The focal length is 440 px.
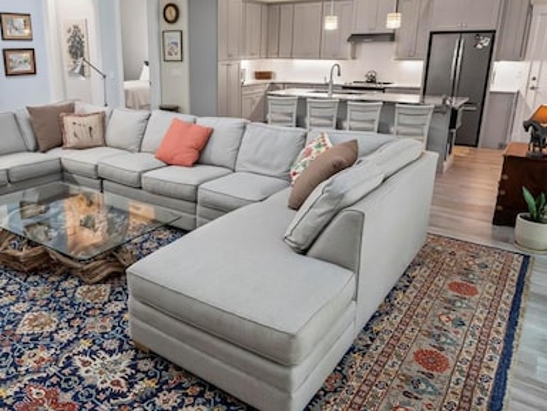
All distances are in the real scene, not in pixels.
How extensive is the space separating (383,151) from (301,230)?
95 centimetres

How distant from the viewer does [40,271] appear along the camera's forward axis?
2966 millimetres

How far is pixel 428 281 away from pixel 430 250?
54 centimetres

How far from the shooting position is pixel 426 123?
5.28 meters

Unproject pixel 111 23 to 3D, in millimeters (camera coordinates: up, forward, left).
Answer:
(2791, 6344, 2480)

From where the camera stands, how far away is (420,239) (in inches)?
137

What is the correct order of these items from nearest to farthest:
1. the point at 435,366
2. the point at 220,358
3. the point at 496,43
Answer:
the point at 220,358
the point at 435,366
the point at 496,43

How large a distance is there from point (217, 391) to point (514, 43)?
7093 millimetres

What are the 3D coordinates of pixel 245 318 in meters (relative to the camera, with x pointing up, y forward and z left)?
(-0.44, 1.81, 0.12)

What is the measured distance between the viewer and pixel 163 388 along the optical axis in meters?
2.06

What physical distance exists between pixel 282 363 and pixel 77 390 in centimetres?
98

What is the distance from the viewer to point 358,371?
2302mm

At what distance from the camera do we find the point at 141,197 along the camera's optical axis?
3.81 meters

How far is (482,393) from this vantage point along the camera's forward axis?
226 cm

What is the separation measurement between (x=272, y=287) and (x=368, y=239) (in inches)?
22.4

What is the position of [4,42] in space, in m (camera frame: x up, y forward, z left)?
(2.06, 5.06, 3.40)

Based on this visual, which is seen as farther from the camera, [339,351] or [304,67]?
[304,67]

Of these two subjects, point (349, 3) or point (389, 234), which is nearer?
point (389, 234)

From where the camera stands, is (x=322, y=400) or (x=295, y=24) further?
(x=295, y=24)

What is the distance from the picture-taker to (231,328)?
1837mm

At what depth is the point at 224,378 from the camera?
1950 millimetres

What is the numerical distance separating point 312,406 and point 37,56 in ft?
18.2

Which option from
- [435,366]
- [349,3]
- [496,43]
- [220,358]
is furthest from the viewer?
[349,3]
